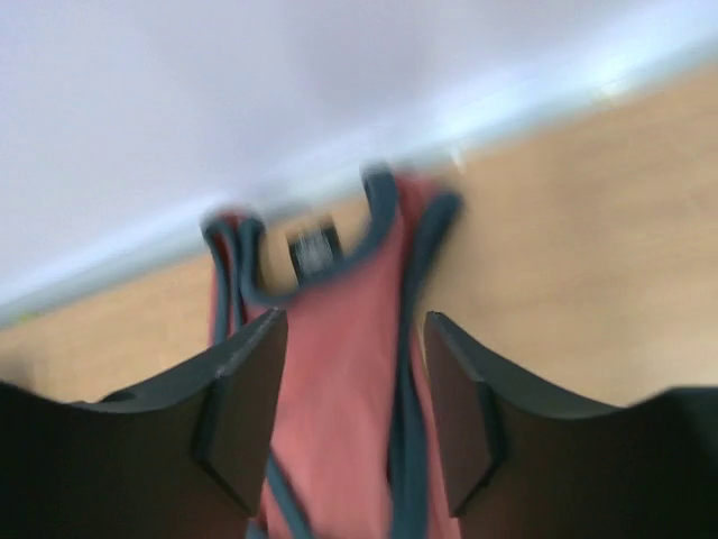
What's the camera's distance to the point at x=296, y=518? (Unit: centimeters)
27.8 cm, roughly.
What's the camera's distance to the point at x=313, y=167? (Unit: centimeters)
31.0 cm, roughly.
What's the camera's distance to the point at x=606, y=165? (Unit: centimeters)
23.5 cm, roughly.
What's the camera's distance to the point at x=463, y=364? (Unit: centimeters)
9.4 cm, roughly.
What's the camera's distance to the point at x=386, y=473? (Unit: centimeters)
26.6 cm, roughly.
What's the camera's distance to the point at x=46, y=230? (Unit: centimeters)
34.4 cm, roughly.
